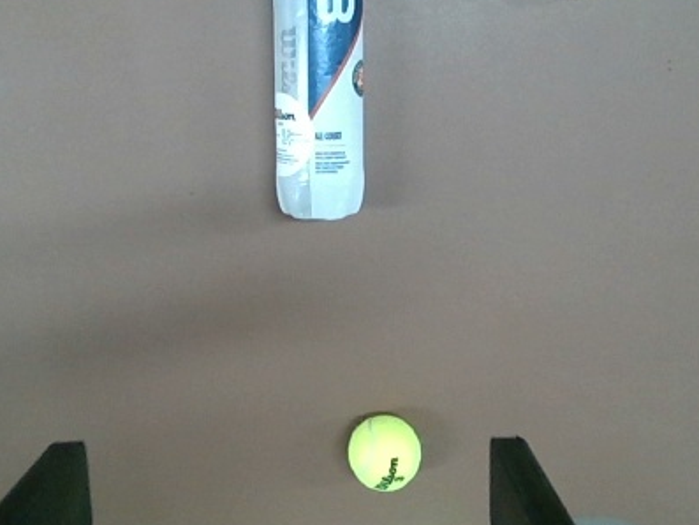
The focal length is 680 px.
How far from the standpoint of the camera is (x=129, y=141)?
60.9 cm

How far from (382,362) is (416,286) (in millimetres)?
83

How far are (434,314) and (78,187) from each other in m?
0.35

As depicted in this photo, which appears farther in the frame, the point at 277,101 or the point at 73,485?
the point at 277,101

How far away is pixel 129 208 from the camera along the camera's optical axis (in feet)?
2.05

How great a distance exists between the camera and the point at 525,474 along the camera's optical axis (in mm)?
136

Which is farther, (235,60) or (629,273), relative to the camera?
(629,273)

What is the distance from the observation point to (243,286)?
65.1 centimetres

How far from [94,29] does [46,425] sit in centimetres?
38.9

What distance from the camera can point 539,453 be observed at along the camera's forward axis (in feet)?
2.32

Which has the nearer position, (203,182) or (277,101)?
(277,101)

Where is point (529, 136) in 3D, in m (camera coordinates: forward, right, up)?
(0.619, 0.164, 0.115)

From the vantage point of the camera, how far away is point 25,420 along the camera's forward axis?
0.68m

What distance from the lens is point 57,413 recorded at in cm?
68.1

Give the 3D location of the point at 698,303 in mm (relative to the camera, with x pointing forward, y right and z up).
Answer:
(668, 337, -39)

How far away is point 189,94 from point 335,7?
0.16 meters

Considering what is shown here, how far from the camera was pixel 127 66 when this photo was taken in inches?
23.23

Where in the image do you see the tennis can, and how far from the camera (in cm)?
(319,87), 53.2 cm
